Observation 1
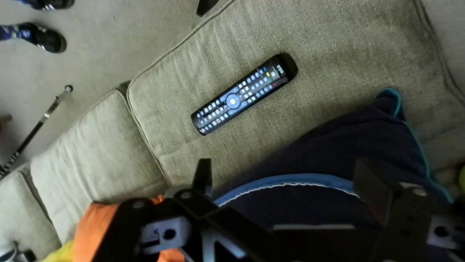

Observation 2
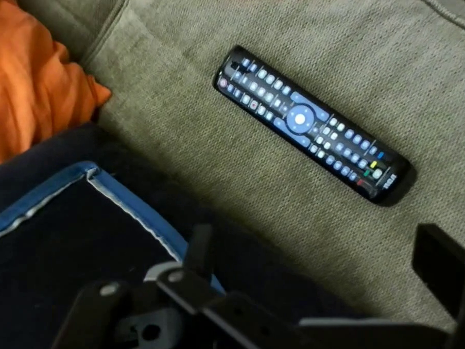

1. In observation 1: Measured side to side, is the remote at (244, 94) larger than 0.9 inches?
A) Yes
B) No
A) Yes
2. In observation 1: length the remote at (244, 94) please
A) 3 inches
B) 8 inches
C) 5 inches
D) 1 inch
B) 8 inches
